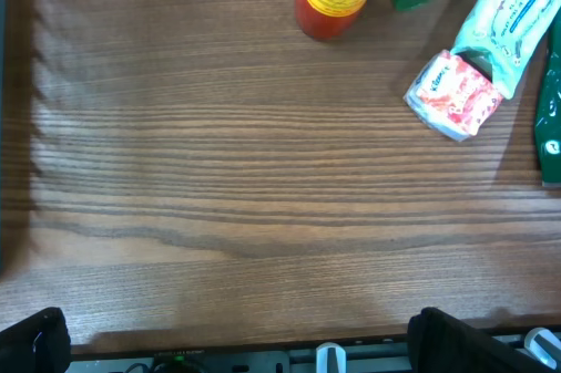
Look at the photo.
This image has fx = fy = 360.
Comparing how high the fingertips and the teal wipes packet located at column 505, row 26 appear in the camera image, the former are lower.
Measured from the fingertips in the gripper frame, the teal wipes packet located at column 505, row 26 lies 0.244 meters to the right, 0.072 meters up and 0.301 meters forward.
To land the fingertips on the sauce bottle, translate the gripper 0.069 meters to the right, 0.079 meters up and 0.271 meters forward.
